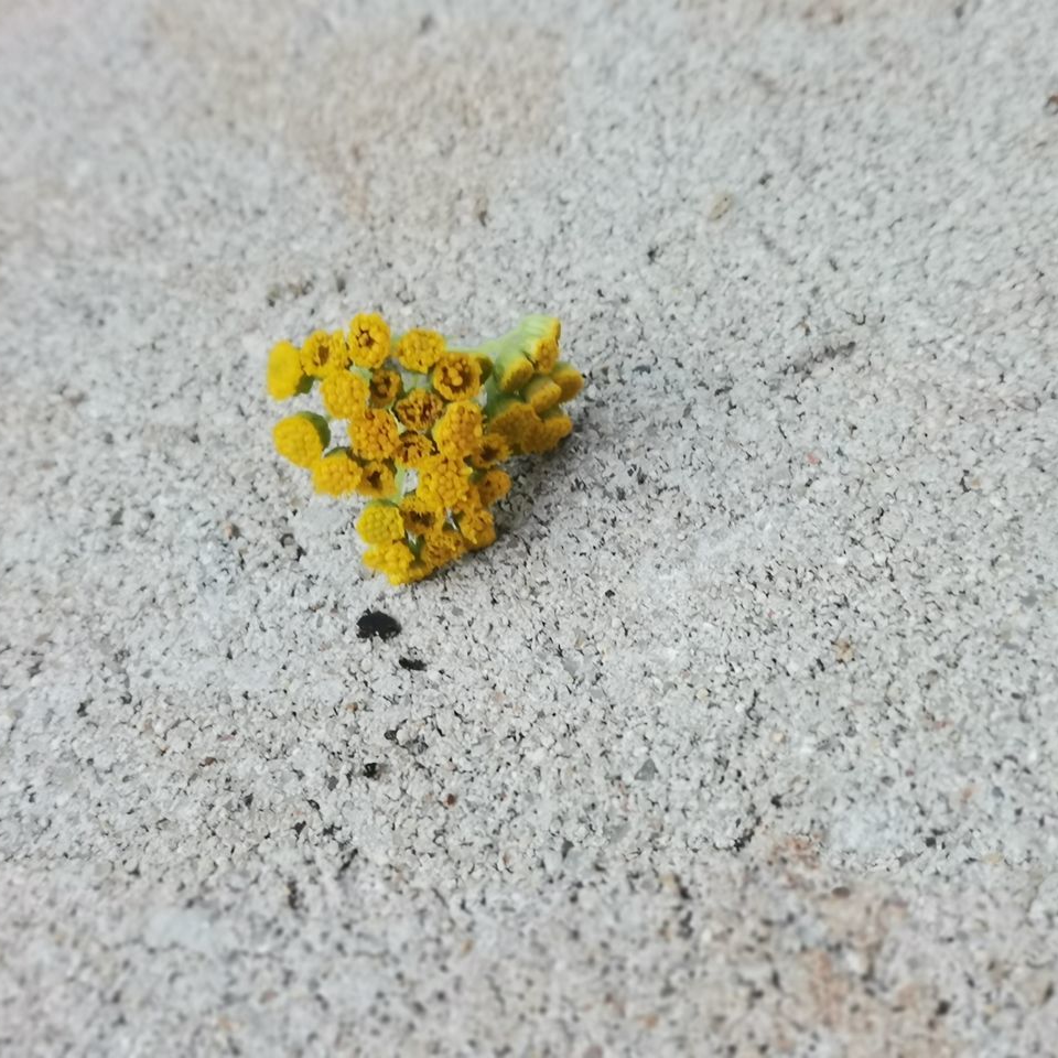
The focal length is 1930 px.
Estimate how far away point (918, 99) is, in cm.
24.2
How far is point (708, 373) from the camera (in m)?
0.222
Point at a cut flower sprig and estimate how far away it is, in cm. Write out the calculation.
Pixel: (421, 431)
Opposite edges: (277, 447), (582, 388)
Span in pixels = sqrt((582 - 277)^2 + (447 - 388)^2) = 311 px
Actual span ≈ 3.2 cm
Distance from the camera = focal length * actual span / span in pixels = 1930 * 3.2 / 311 = 19.9 cm
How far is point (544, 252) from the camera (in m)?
0.238
